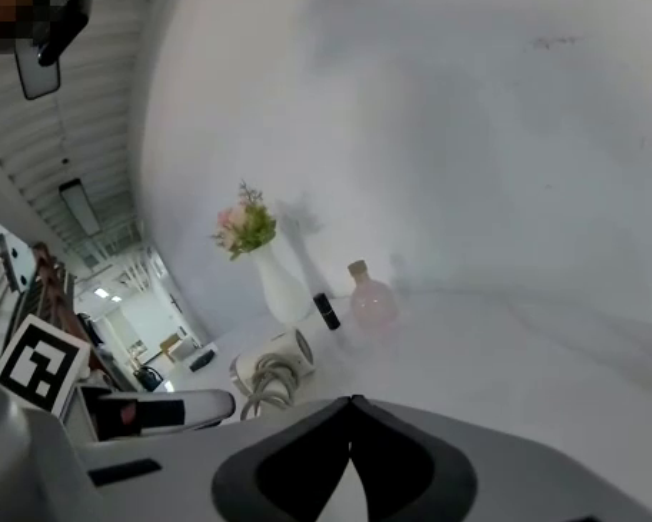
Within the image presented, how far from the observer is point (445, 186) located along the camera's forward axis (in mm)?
299

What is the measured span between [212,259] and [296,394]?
98.4 cm

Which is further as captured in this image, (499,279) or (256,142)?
(256,142)

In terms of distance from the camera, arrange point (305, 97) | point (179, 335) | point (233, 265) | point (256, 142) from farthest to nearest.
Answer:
point (179, 335), point (233, 265), point (256, 142), point (305, 97)

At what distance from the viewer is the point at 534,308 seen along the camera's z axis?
0.197 metres

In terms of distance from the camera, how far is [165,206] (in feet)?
4.377

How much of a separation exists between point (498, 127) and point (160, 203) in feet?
6.063

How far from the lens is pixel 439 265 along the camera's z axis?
35.1cm

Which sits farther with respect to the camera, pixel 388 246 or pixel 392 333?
pixel 388 246

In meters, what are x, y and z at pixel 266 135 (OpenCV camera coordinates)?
(-0.146, -0.305, 0.495)

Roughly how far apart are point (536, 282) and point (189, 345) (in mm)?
4641

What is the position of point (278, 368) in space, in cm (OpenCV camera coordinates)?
(-6.3, 13.3, 25.0)

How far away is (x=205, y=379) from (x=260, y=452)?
53.2cm

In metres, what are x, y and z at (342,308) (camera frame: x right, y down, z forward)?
(0.036, 0.105, 0.471)

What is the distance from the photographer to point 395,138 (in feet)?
1.051

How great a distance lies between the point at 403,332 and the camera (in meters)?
0.289

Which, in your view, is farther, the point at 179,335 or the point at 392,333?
the point at 179,335

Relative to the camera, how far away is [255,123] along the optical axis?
50.4 cm

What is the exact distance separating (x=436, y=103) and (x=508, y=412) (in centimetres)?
38.1

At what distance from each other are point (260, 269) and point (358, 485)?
0.462m

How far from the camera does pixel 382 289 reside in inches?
13.38

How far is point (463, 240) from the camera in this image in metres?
0.308

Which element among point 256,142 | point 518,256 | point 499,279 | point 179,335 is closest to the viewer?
point 518,256
